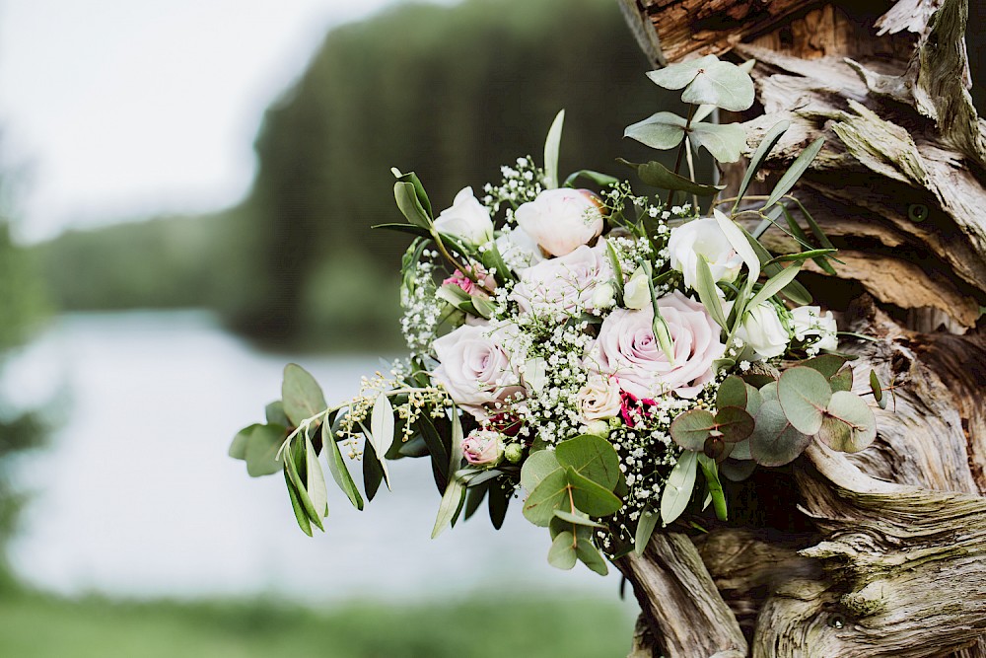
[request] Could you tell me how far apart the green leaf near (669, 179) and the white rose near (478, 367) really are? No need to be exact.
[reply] 6 in.
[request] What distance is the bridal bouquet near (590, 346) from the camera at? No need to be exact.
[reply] 25 in.
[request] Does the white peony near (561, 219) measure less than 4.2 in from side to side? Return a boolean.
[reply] True
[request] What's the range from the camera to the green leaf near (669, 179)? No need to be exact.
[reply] 25 in.
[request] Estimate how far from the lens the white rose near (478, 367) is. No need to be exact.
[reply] 25 in.
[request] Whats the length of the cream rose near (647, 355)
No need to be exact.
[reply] 3 in.
